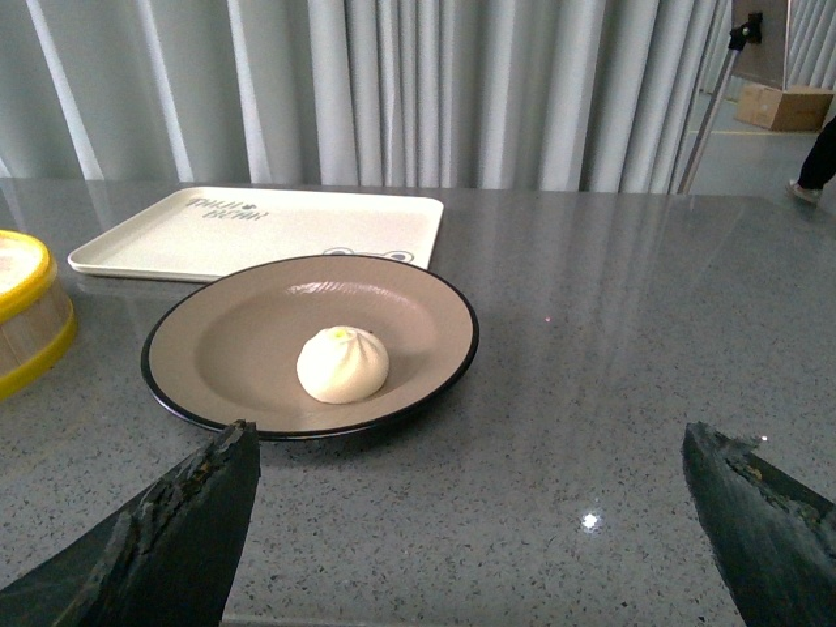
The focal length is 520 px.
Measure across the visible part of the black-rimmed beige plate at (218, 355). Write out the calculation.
True span ≈ 21.1 cm
Opposite edges: (142, 362), (477, 332)
Apparent span = √((477 − 142)² + (362 − 332)²) = 336 px
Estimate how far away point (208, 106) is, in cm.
76.1
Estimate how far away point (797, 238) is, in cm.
62.8
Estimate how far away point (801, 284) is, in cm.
52.3
